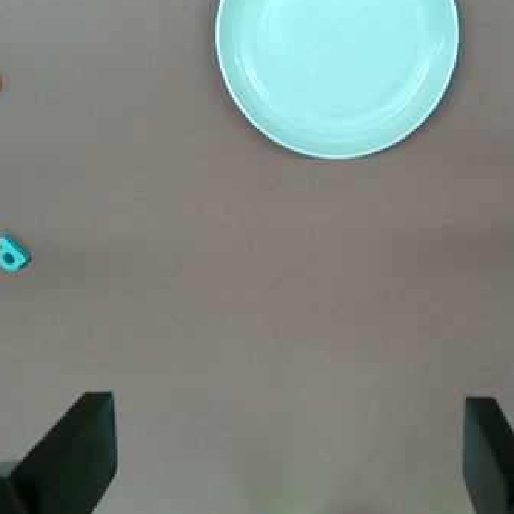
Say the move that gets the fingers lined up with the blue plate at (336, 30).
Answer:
Right 1.5 cm and up 15.7 cm.
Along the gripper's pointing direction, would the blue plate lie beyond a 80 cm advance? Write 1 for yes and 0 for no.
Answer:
0
